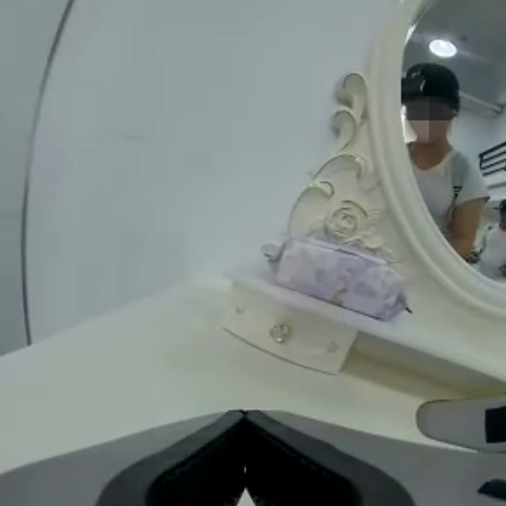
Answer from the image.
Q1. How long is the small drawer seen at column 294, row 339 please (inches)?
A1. That's around 6 inches.

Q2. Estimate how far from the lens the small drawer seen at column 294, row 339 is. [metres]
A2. About 0.32 metres from the camera.

